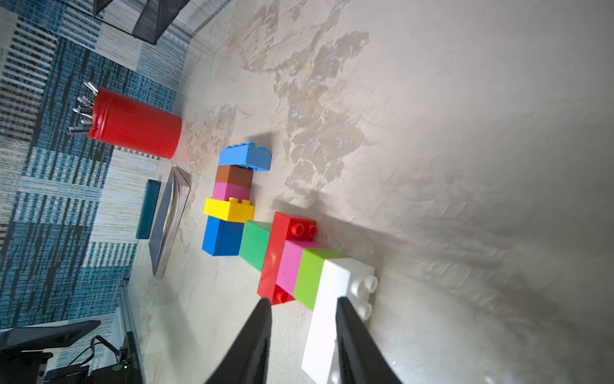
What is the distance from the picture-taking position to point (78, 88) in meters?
0.540

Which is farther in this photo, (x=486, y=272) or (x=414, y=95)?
(x=414, y=95)

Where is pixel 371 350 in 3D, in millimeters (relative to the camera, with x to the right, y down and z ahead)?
(21, 46, 66)

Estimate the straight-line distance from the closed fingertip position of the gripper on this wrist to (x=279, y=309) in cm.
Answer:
11.7

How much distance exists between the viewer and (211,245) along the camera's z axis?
9.55 inches

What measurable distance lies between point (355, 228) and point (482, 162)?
84 mm

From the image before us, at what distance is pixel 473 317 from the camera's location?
108mm

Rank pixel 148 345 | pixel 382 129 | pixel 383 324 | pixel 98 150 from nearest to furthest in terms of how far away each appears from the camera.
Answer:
pixel 383 324 → pixel 382 129 → pixel 148 345 → pixel 98 150

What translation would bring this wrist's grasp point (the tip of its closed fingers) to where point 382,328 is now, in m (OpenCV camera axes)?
(0.049, 0.030, 0.040)

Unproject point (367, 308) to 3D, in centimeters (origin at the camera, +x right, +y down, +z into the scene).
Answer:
(4.0, 6.9, 13.4)

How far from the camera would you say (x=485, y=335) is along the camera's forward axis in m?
0.103

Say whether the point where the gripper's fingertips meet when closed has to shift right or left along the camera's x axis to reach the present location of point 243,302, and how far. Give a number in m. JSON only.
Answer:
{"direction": "left", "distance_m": 0.067}

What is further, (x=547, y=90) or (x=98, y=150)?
(x=98, y=150)

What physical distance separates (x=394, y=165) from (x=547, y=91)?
0.251ft

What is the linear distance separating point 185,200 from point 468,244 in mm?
435

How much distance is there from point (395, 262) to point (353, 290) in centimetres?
3.5

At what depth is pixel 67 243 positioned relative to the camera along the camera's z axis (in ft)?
1.898

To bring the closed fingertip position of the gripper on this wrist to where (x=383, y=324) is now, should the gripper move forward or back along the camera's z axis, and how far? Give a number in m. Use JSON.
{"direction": "forward", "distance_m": 0.041}

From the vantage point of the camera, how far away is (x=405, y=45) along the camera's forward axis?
0.160 metres

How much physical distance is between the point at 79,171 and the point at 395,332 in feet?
2.595

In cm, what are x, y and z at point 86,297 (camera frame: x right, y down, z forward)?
(-62.9, 29.0, 62.5)

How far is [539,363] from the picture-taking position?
0.091 meters

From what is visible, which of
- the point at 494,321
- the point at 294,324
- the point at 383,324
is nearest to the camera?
the point at 494,321

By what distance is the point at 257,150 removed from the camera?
0.773 ft

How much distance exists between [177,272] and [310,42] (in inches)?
15.52

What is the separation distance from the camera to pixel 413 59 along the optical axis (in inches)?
6.05

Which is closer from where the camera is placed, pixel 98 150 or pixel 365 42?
pixel 365 42
